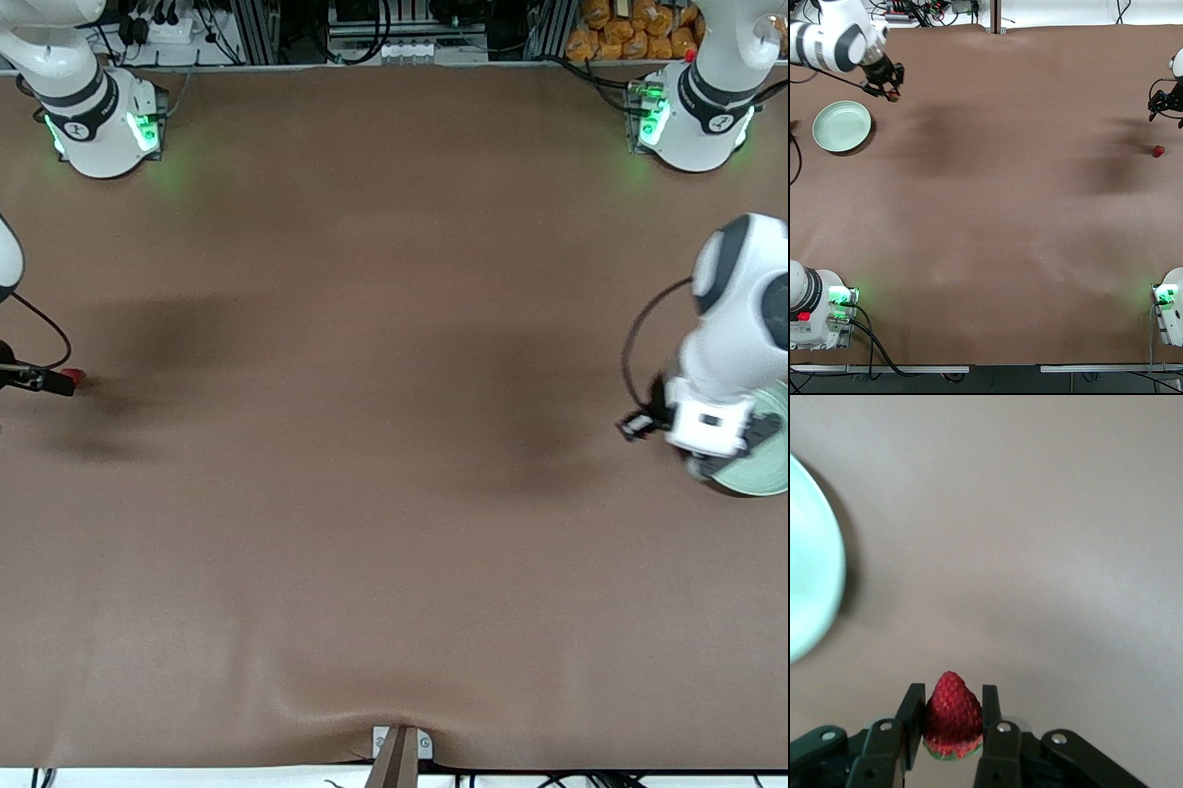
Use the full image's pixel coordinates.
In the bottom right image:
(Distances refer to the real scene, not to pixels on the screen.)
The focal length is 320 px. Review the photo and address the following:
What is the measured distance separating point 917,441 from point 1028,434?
0.09 meters

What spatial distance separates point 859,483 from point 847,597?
0.323 feet

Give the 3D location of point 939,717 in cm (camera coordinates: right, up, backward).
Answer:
(-2.1, -5.5, -13.8)

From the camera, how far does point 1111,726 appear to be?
0.32m

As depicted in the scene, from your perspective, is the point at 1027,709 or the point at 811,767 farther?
the point at 1027,709

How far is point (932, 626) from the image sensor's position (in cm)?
28.6

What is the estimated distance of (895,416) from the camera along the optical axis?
252mm

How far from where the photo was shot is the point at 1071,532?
0.926ft

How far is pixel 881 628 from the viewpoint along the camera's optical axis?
0.925 feet

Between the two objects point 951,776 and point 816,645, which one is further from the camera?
point 951,776

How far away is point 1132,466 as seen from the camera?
0.908 feet

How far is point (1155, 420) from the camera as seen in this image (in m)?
0.27

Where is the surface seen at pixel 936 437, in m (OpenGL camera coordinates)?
(-0.041, 0.125, -0.258)

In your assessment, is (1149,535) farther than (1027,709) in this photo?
No

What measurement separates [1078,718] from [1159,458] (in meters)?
0.25

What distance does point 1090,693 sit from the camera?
1.025ft

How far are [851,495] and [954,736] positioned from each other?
214 millimetres

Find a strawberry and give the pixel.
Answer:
(951, 716)
